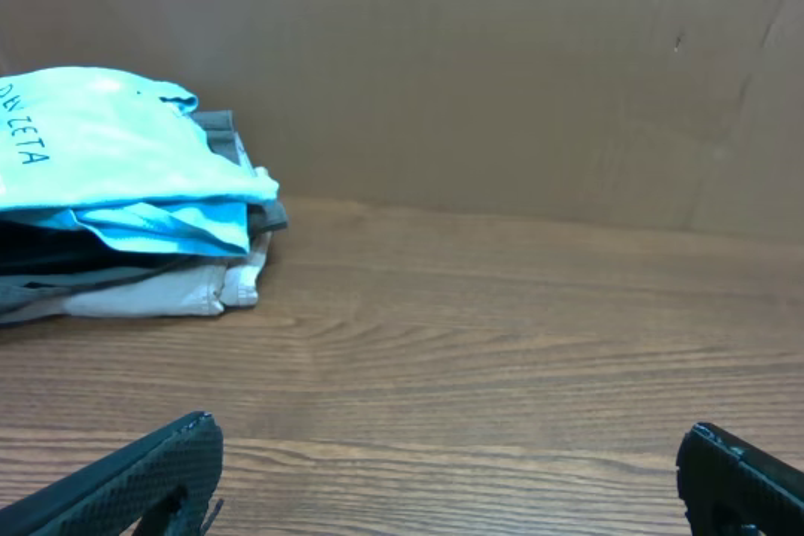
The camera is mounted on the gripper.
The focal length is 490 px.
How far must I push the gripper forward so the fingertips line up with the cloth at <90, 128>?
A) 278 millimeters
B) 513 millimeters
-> A
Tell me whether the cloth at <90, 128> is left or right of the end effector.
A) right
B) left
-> B
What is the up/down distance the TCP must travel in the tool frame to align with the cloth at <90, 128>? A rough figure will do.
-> Up 12 millimeters.
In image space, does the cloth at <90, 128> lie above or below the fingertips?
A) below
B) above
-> B
